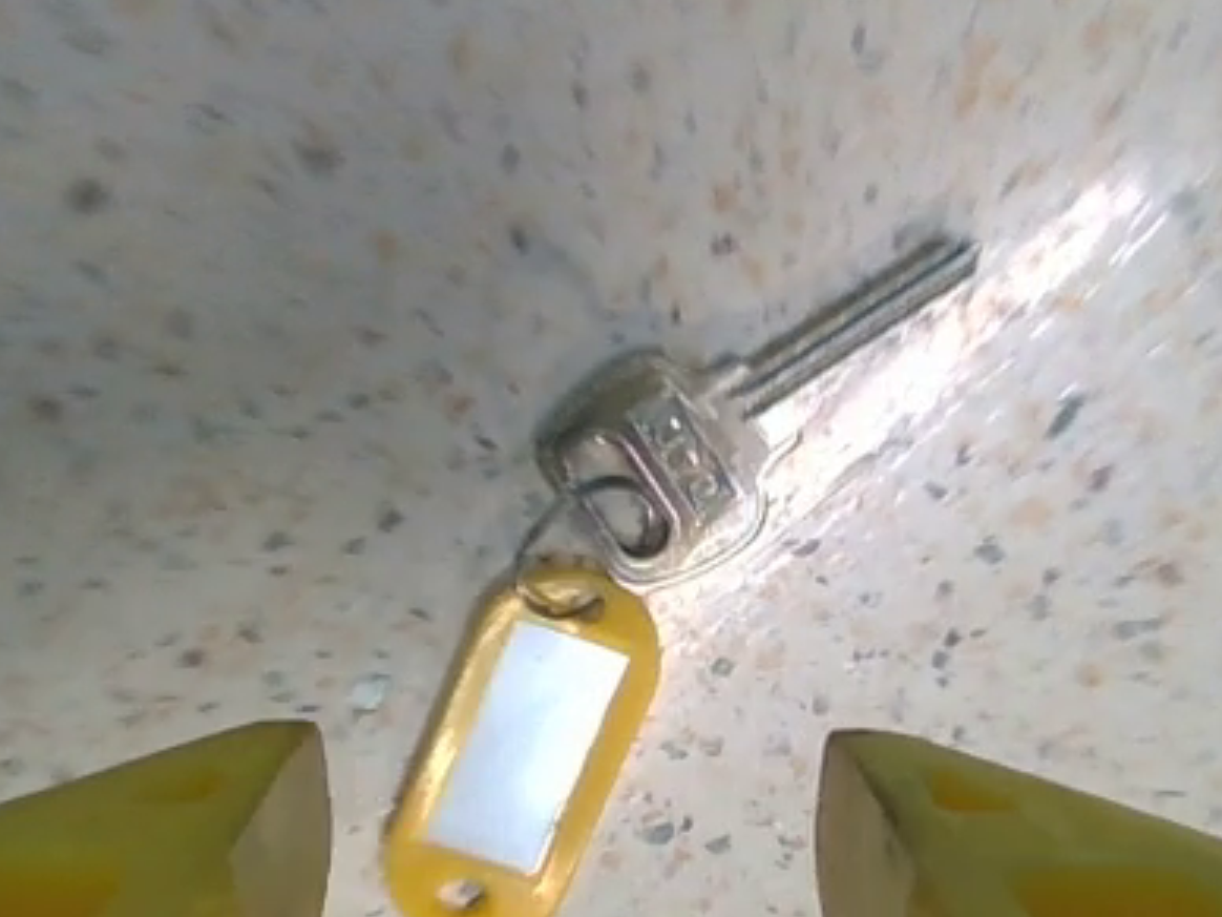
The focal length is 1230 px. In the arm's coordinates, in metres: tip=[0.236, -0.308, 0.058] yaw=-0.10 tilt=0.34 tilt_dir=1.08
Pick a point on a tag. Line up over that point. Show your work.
Tag: pixel (530, 738)
Spot straight below the gripper: (520, 583)
Gap right in the picture ≈ 0.001 m
Gap up in the picture ≈ -0.019 m
Picture right, in the arm's axes = (cos(yaw), sin(yaw)) = (cos(-0.10), sin(-0.10)) = (0.995, -0.100)
Picture up, in the arm's axes = (-sin(yaw), cos(yaw)) = (0.100, 0.995)
Move = gap right × picture right + gap up × picture up = 0.001 × (0.995, -0.100) + (-0.019) × (0.100, 0.995) = (-0.001, -0.019) m
New position = tip + move = (0.236, -0.308) + (-0.001, -0.019) = (0.235, -0.327) m
Length of the move = √((-0.001)² + (-0.019)²) = 0.019 m
Already lined up (within 0.02 m)? 0.019 < 0.02, so yes
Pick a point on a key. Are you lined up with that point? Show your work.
Key: pixel (669, 439)
Spot straight below the gripper: (520, 583)
Gap right in the picture ≈ 0.017 m
Gap up in the picture ≈ 0.016 m
Picture right, in the arm's axes = (cos(yaw), sin(yaw)) = (cos(-0.10), sin(-0.10)) = (0.995, -0.100)
Picture up, in the arm's axes = (-sin(yaw), cos(yaw)) = (0.100, 0.995)
Move = gap right × picture right + gap up × picture up = 0.017 × (0.995, -0.100) + 0.016 × (0.100, 0.995) = (0.019, 0.014) m
New position = tip + move = (0.236, -0.308) + (0.019, 0.014) = (0.255, -0.294) m
Length of the move = √(0.019² + 0.014²) = 0.024 m
Lined up (within 0.02 m)? 0.024 ≥ 0.02, so no
